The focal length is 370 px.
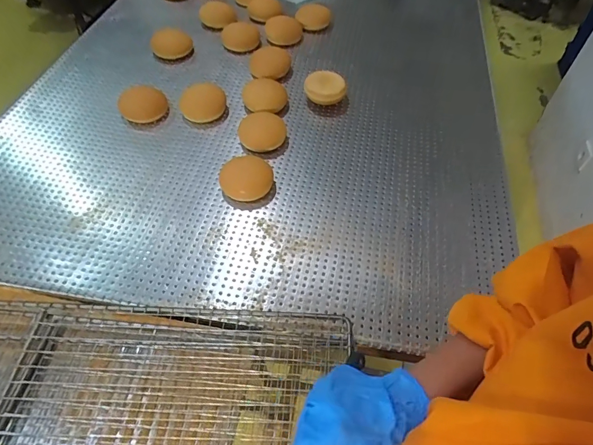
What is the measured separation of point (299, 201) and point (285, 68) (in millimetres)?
397

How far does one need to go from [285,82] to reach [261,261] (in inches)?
20.05

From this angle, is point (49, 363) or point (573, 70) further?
point (573, 70)

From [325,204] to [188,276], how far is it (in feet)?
0.899

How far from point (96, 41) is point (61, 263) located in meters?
0.663

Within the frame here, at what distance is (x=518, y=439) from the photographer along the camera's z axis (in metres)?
0.193

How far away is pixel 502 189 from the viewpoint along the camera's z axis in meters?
0.688

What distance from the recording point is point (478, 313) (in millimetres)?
380

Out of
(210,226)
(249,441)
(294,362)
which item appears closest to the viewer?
(249,441)

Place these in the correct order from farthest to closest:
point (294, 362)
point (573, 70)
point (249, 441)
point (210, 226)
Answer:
point (573, 70) → point (210, 226) → point (294, 362) → point (249, 441)

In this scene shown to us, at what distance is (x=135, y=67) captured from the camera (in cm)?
96.8

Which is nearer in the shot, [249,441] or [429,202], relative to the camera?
[249,441]

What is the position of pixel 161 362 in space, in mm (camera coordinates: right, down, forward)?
(-185, 193, 537)

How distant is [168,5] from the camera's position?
3.900 ft

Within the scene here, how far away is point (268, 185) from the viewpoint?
2.363 ft

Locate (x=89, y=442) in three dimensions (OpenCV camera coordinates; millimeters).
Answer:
(-253, 271, 486)

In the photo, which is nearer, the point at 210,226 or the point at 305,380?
the point at 305,380

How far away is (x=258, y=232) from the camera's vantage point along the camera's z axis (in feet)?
2.231

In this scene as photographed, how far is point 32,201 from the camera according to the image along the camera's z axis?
2.412 ft

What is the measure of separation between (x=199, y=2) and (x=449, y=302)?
106.4cm

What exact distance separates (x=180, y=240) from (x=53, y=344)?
228 millimetres

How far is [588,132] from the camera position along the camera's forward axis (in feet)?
4.187

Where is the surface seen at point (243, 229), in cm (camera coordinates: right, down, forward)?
(-9.3, 1.2, 68.7)
